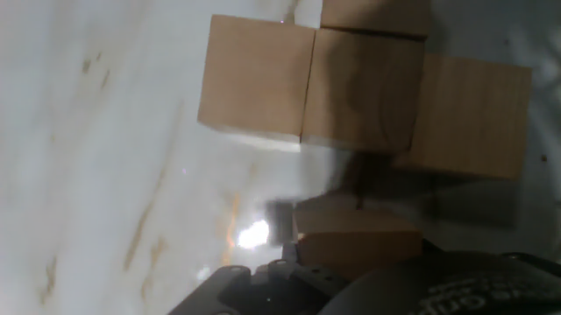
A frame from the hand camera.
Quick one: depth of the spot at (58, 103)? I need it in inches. Roughly 11.0 inches.
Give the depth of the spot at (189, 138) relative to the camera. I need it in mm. I'd estimate 274 millimeters.
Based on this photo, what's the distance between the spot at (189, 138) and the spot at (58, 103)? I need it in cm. It comes to 9.6 centimeters.
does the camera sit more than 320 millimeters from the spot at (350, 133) no
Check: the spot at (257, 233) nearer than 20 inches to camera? yes
